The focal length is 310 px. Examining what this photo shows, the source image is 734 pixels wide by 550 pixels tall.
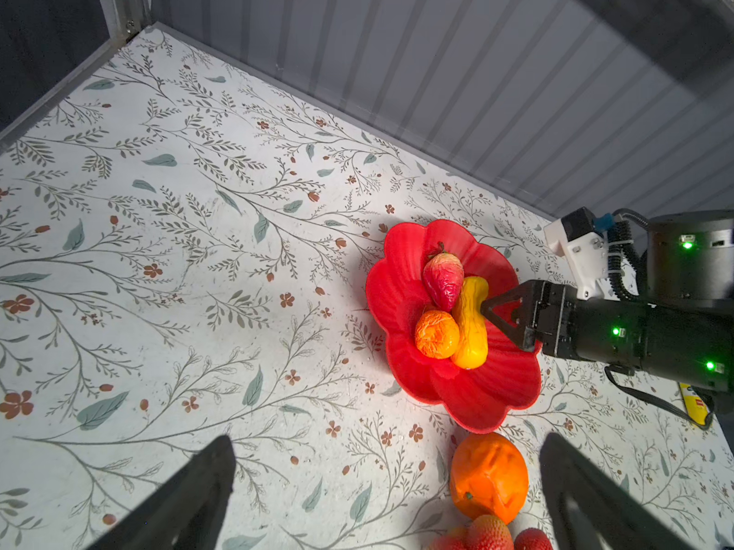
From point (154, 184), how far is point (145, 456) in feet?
0.835

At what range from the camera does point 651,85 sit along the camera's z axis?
452mm

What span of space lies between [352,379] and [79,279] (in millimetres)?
263

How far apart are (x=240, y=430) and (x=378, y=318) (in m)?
0.156

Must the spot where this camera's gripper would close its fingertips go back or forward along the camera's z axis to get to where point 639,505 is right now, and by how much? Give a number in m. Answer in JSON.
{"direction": "back", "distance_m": 0.031}

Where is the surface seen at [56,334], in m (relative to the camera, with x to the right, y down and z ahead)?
(-0.251, 0.045, 0.268)

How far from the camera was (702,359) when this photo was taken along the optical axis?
20.9 cm

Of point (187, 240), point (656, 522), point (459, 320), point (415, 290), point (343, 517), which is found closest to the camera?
point (656, 522)

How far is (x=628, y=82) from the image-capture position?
1.487ft

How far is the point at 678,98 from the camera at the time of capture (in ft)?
1.504

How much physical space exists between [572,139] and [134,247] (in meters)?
0.673

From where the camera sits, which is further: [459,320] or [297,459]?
[459,320]

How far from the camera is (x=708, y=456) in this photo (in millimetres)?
489

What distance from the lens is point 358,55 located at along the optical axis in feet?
1.613

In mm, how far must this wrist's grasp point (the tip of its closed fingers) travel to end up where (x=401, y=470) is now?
258

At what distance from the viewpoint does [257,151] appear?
0.428m

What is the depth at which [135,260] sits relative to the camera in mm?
314

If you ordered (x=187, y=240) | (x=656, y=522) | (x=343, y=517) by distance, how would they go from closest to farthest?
(x=656, y=522)
(x=343, y=517)
(x=187, y=240)

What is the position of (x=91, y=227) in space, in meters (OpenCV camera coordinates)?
(-0.262, -0.043, 0.314)

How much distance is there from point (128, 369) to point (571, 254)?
0.422 m

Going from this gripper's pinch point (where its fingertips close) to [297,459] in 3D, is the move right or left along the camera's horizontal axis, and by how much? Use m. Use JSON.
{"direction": "left", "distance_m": 0.068}

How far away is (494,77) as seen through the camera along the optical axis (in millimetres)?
482

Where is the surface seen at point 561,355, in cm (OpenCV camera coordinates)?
(18.4, 7.1, 28.0)

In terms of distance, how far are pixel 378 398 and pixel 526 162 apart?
1.694 feet

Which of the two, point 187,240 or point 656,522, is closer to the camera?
point 656,522

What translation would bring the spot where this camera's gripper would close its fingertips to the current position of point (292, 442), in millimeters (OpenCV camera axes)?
(-73, 94, 197)

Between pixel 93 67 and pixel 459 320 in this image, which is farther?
pixel 93 67
